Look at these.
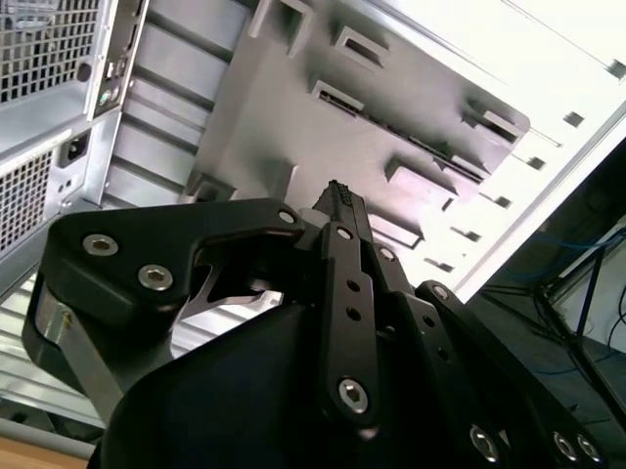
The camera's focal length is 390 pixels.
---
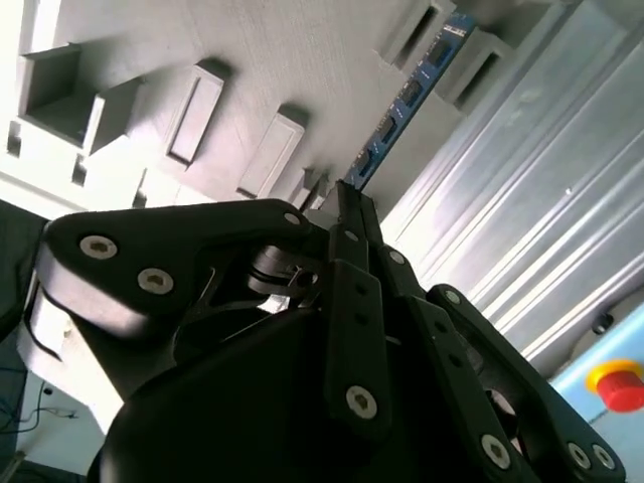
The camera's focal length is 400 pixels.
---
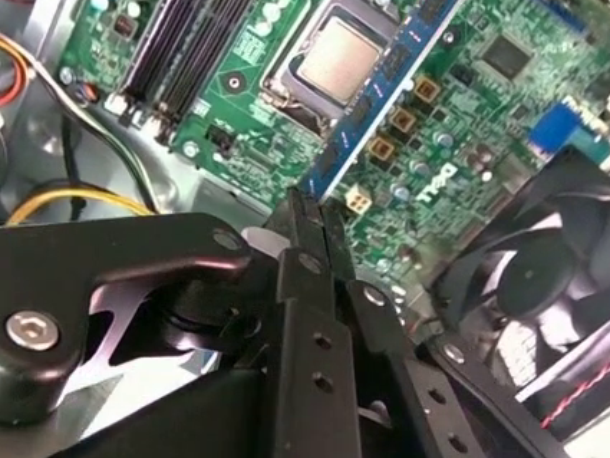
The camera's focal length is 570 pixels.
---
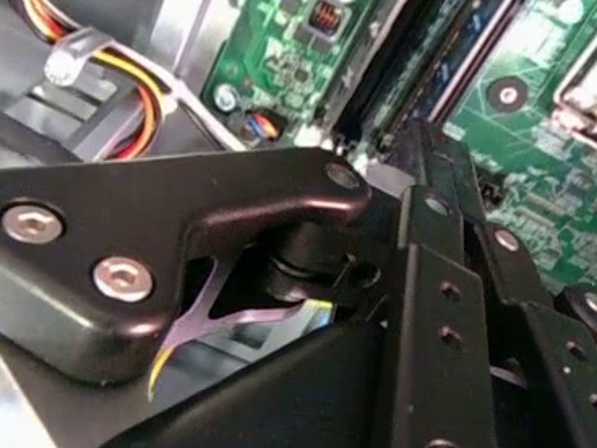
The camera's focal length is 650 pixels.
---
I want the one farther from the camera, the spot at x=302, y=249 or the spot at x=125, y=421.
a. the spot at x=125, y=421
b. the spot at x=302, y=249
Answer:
b
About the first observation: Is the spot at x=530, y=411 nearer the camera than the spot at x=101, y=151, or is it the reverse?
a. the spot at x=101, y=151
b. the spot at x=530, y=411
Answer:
b
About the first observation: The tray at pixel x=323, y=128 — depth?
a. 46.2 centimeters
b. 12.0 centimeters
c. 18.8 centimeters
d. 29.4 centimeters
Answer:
d
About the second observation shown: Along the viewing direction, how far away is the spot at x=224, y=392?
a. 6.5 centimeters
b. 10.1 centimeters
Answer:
a
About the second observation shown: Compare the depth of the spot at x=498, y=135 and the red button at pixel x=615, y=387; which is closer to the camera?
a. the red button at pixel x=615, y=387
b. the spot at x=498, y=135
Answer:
b
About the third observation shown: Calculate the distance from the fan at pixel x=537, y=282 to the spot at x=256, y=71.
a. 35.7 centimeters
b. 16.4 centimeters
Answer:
b
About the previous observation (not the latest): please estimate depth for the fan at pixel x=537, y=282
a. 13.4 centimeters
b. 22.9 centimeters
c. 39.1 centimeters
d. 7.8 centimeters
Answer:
b
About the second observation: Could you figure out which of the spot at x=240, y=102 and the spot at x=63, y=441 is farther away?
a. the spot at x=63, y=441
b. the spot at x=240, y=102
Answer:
a
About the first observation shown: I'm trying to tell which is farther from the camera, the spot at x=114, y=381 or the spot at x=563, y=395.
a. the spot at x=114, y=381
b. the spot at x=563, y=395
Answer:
b
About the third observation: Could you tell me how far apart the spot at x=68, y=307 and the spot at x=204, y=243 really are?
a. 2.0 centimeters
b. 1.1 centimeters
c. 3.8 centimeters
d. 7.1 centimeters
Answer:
c
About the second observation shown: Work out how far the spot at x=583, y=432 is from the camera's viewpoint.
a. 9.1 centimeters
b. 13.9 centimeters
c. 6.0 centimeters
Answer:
a
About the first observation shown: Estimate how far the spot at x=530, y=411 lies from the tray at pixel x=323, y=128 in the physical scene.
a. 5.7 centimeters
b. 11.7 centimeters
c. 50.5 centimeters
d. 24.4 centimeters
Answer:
d
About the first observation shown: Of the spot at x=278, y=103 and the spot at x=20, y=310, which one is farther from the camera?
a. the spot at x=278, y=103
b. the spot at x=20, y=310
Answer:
b
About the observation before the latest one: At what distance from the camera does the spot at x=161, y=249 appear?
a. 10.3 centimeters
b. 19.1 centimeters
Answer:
a
